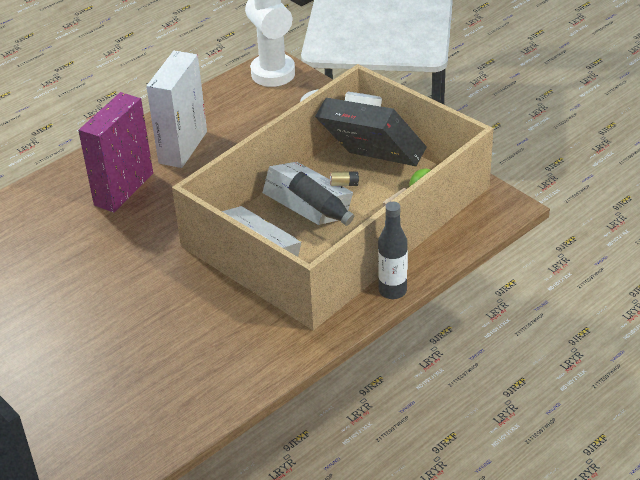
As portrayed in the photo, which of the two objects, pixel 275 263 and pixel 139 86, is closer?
pixel 275 263

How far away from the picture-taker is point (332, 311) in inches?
102.85

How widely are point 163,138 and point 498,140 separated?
1562 mm

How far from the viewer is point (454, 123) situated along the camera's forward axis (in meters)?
2.85

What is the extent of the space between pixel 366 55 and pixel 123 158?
1147 mm

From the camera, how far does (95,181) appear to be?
2852 mm

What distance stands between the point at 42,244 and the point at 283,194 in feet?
1.81

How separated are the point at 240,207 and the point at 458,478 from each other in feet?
3.07

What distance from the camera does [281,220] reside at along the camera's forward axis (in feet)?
9.33

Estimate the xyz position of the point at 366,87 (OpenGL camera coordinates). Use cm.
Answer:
(11.1, 36.3, -300.5)

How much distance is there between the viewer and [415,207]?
105.68 inches

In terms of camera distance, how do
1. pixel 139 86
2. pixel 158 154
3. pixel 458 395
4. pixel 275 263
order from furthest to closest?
pixel 139 86 > pixel 458 395 > pixel 158 154 > pixel 275 263

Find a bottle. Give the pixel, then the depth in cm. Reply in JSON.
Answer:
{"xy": [320, 198], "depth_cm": 269.4}

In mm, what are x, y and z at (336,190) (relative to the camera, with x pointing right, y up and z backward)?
(37, 110, -2799)

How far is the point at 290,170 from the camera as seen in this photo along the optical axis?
2.84 m

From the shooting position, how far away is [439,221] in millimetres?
2795

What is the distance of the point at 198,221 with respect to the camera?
2.68 m

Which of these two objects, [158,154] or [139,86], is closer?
[158,154]
